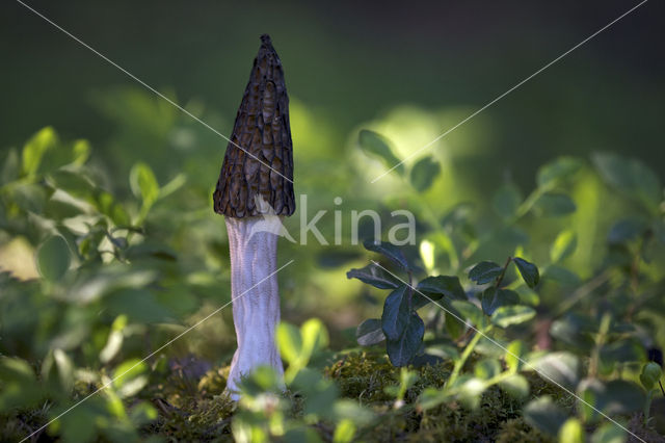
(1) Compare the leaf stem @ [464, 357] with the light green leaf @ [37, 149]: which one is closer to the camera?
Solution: The leaf stem.
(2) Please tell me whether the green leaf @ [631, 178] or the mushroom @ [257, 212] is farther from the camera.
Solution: The green leaf.
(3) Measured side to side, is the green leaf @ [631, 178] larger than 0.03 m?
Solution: No.
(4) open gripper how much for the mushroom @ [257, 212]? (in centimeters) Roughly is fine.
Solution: Roughly 3 cm.
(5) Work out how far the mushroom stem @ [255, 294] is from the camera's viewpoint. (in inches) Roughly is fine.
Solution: Roughly 11 in.
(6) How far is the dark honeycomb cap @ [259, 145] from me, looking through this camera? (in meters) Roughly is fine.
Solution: Roughly 0.28 m.
